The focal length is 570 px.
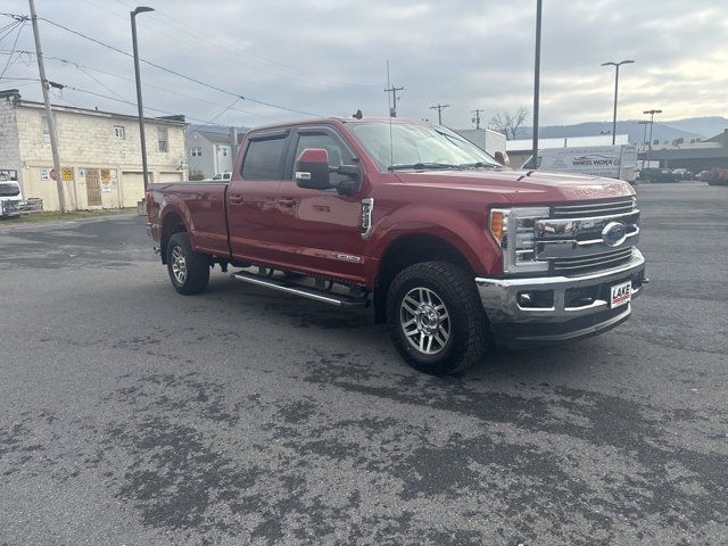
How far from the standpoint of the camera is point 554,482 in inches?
118

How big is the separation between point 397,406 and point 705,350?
2944 millimetres

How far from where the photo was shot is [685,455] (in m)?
3.25

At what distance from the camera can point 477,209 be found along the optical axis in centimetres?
402

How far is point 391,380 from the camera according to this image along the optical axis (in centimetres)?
451

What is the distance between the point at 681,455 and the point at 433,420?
1445mm

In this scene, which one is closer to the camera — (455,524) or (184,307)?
(455,524)

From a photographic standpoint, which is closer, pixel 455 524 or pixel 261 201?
pixel 455 524

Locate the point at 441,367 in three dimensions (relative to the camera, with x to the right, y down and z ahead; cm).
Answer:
(60, 73, 441)

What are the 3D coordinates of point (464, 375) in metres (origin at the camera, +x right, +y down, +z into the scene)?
(0.80, 0.81, 4.52)

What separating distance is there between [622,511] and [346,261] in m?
3.06

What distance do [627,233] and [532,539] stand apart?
2.77 m

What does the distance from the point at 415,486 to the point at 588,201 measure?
2.36 m

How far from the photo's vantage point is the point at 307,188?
5117 mm

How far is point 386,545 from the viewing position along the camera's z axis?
256 cm

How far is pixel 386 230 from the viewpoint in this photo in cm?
465

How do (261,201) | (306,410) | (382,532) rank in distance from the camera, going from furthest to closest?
(261,201)
(306,410)
(382,532)

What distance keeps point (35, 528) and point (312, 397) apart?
1921 mm

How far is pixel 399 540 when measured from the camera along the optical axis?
258cm

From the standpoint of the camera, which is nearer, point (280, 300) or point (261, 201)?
point (261, 201)

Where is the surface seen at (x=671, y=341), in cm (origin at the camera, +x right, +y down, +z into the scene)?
(285, 64, 530)

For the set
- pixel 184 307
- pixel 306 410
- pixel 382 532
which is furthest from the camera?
pixel 184 307

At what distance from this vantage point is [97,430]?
3732 mm
